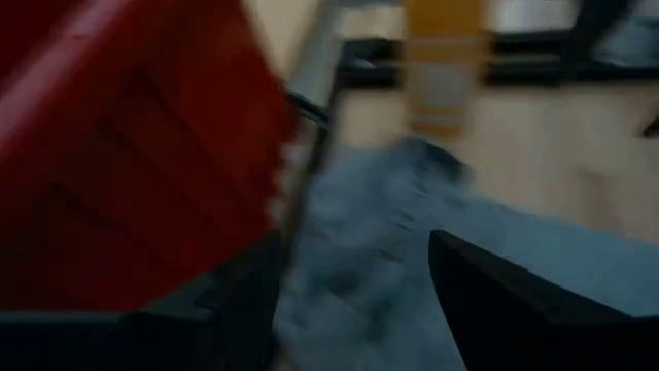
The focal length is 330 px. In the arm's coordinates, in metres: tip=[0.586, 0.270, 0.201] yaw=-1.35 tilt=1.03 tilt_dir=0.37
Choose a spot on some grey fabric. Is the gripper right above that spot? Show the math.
Grey fabric: at (360, 321)
Going straight down, the gripper lands at: (401, 354)
Gap right in the picture: about -0.026 m
Gap up in the picture: about 0.021 m
Picture right, in the arm's axes = (cos(yaw), sin(yaw)) = (cos(-1.35), sin(-1.35)) = (0.219, -0.976)
Picture up, in the arm's axes = (-sin(yaw), cos(yaw)) = (0.976, 0.219)
Move = gap right * picture right + gap up * picture up = -0.026 * (0.219, -0.976) + 0.021 * (0.976, 0.219) = (0.015, 0.030) m
New position = tip + move = (0.586, 0.270) + (0.015, 0.030) = (0.601, 0.300) m
Length of the move = sqrt(0.015^2 + 0.030^2) = 0.034 m
Lined up (within 0.02 m)? 0.034 >= 0.02, so no
